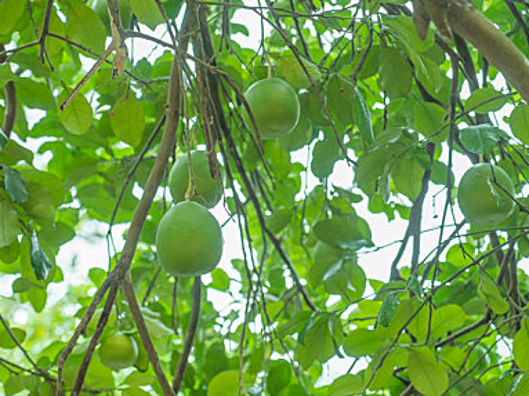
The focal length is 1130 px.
1. Looking at the green fruit at 188,240, how wide is it? I need it in cm. Leave out the unit.
13
2. Before I go further, how long is the green leaf at 363,117? I need it in cm. Leave out the unit.
11
3. Which is closer: the green fruit at 188,240, the backlit leaf at 427,373?
green fruit
